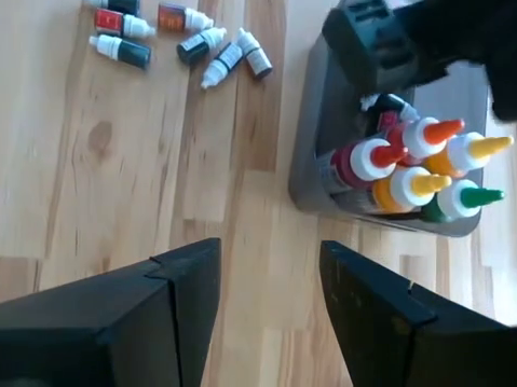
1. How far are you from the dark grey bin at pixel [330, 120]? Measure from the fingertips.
~25.7 cm
